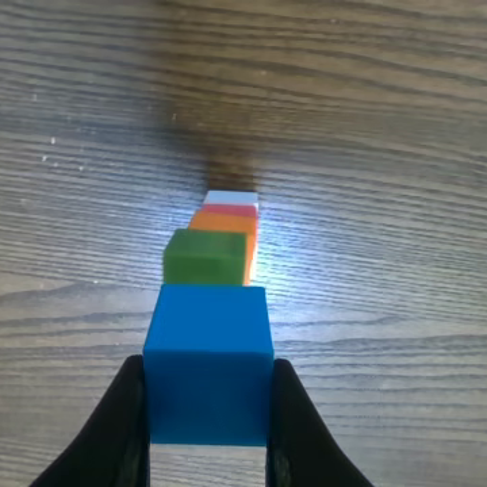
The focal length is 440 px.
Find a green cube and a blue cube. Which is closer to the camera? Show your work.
Green cube: pixel (204, 254), depth ≈ 14.0 cm
Blue cube: pixel (207, 346), depth ≈ 8.5 cm
Compare the depths: 8.5 < 14.0
Closer to the camera: blue cube
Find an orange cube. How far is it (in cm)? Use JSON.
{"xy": [207, 221], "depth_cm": 17.1}
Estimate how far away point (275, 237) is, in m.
0.239
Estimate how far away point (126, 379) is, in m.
0.082
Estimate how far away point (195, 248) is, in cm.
14.3
